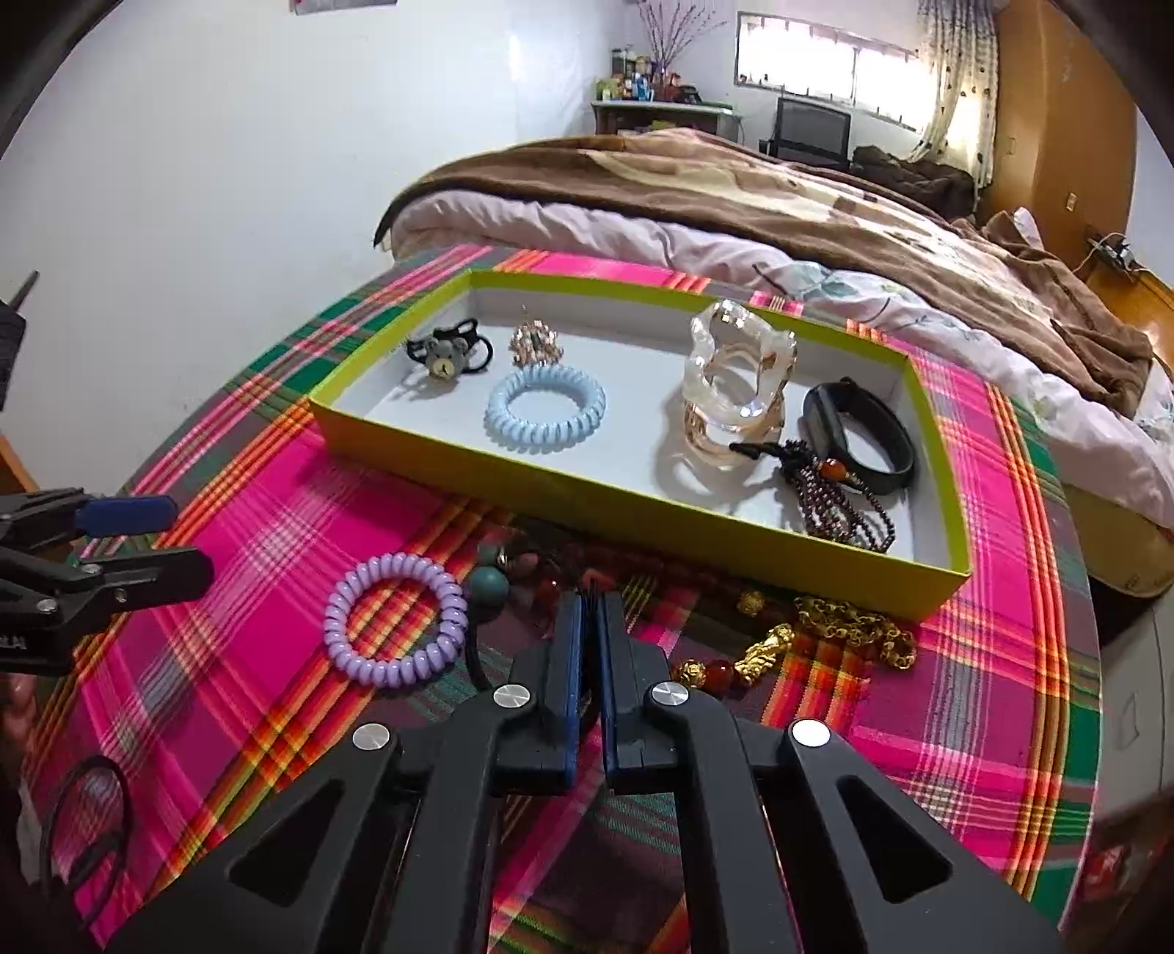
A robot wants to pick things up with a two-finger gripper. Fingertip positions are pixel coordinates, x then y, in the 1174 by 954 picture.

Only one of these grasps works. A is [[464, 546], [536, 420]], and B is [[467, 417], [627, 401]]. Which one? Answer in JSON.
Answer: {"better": "B", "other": "blocked"}

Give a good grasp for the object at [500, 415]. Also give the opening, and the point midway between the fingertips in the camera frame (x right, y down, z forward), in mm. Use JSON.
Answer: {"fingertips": [[467, 420], [627, 404]], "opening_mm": 77, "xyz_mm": [-17, -39, 212]}

